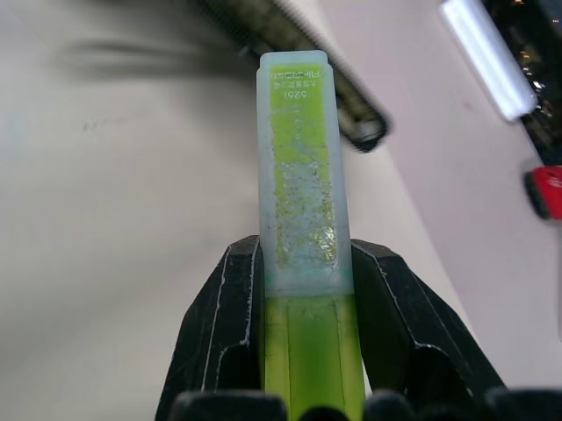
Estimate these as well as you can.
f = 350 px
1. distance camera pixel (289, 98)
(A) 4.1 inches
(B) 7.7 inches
A
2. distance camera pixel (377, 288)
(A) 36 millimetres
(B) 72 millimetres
B
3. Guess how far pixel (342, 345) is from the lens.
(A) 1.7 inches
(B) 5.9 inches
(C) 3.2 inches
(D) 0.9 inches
C
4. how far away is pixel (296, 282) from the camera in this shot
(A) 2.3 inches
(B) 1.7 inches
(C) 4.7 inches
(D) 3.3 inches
D
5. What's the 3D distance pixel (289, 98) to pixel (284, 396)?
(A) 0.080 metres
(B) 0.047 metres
A
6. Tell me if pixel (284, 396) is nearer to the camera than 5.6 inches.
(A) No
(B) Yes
B
